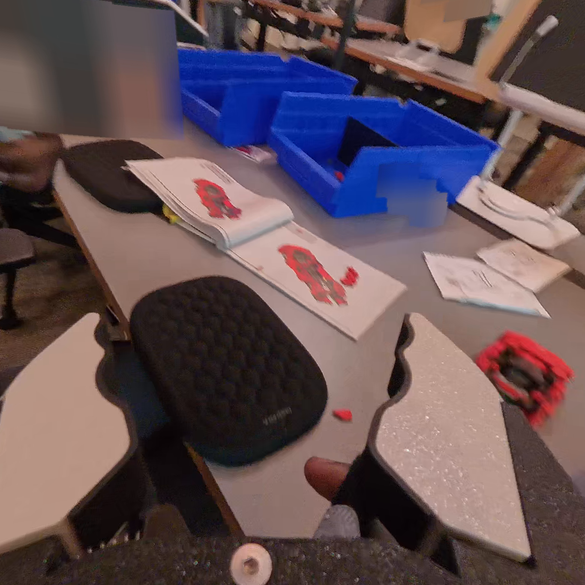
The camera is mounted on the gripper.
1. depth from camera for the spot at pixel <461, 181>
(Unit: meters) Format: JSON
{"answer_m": 0.613}
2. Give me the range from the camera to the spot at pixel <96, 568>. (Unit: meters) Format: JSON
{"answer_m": 0.043}
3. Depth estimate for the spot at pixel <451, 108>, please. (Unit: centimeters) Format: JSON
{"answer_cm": 189.6}
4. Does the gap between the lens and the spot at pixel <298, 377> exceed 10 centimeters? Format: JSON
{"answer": true}
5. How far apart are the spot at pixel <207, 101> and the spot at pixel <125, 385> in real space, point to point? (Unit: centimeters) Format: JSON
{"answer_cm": 68.8}
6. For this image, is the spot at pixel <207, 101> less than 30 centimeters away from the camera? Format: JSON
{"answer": false}
